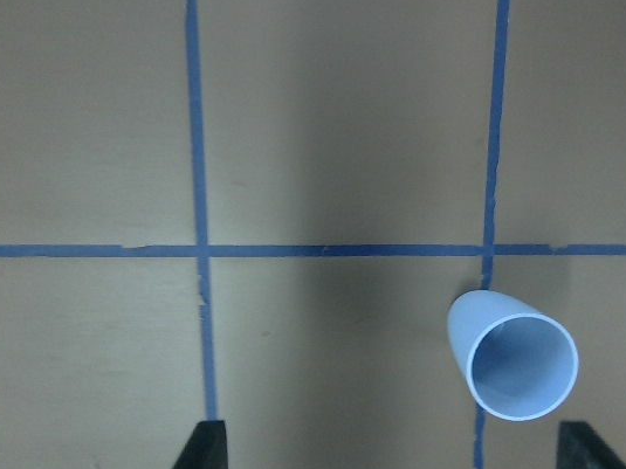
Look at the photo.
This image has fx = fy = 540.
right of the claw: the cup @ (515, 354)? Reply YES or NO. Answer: YES
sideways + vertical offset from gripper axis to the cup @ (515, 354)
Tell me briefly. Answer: It's 4.9 inches to the right and 2.8 inches down.
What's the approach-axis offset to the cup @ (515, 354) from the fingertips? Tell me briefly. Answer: Around 11.2 inches to go.
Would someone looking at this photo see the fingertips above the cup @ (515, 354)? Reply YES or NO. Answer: NO.
